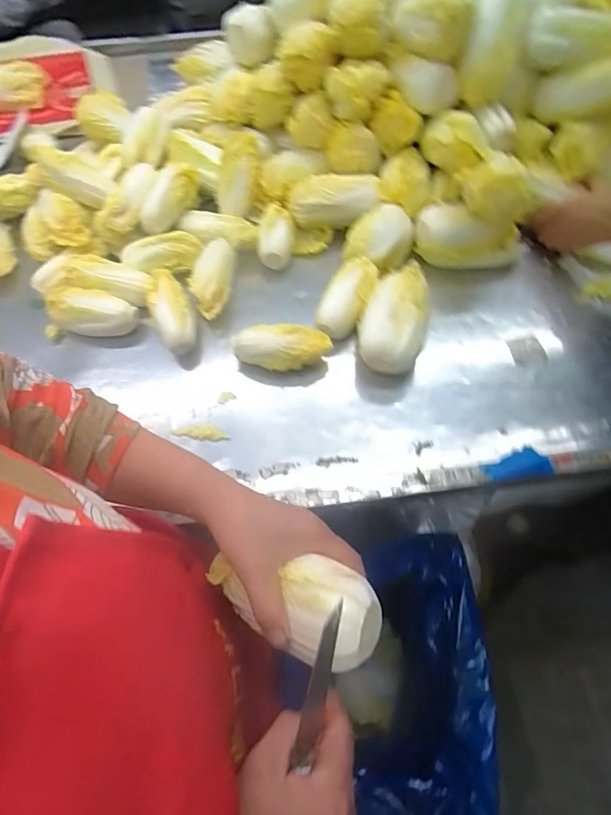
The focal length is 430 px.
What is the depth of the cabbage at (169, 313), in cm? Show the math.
Endpoints: (153, 272), (190, 352)
True size ≈ 11.2 cm
Apparent size = sqrt((190 - 153)^2 + (352 - 272)^2) = 88 px
Distance = focal length * true size / apparent size = 430 * 11.2 / 88 = 54.7 cm
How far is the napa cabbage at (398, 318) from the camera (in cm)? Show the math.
Endpoints: (415, 260), (375, 372)
True size ≈ 14.9 cm
Apparent size = sqrt((415 - 375)^2 + (372 - 260)^2) = 119 px
Distance = focal length * true size / apparent size = 430 * 14.9 / 119 = 53.8 cm
